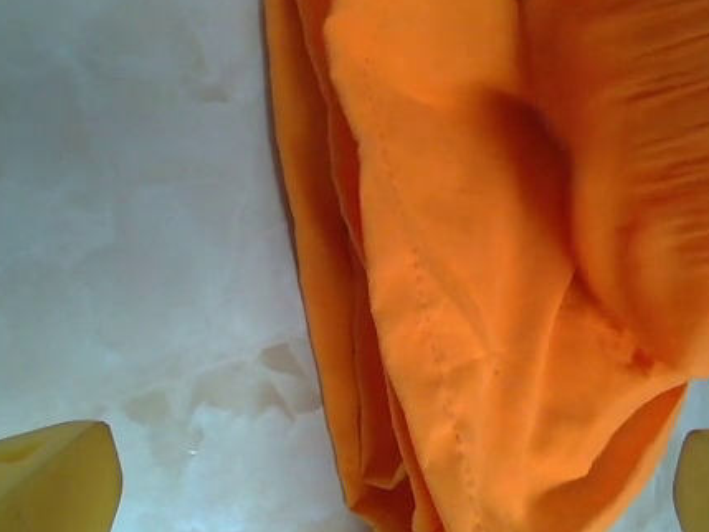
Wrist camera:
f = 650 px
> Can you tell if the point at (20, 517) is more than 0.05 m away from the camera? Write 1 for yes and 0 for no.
1
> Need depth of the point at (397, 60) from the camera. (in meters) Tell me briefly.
Seen from the camera, the point at (397, 60) lies at a depth of 0.170 m.
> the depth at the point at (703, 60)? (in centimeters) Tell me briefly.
From where the picture was taken, the point at (703, 60) is about 16.7 cm away.
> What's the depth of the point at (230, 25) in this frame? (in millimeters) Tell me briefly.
The camera is separated from the point at (230, 25) by 166 mm.
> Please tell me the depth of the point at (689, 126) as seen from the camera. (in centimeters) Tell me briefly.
From the viewpoint of this photo, the point at (689, 126) is 17.1 cm away.
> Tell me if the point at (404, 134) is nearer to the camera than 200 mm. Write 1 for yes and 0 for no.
1
